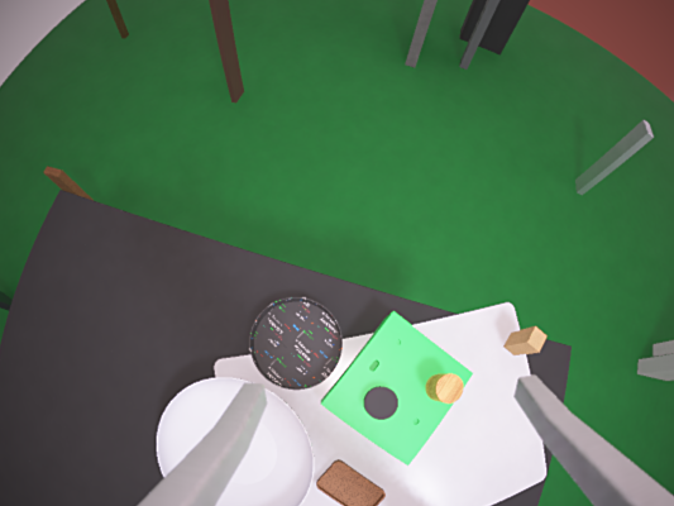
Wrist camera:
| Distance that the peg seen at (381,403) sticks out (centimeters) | 1.3 |
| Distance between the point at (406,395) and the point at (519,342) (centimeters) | 21.3 |
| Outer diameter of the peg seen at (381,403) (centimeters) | 4.7 |
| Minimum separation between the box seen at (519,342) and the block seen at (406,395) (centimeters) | 10.1 |
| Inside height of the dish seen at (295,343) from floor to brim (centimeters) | 2.8 |
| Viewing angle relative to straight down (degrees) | 21 |
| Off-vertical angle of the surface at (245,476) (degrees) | 90 |
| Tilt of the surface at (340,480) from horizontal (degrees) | 0 |
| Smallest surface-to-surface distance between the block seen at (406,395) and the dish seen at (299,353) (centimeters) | 1.3 |
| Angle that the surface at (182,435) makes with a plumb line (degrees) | 58 |
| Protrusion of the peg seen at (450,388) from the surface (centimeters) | 4.6 |
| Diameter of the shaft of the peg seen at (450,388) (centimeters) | 4.0 |
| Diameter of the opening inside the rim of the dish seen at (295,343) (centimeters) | 13.8 |
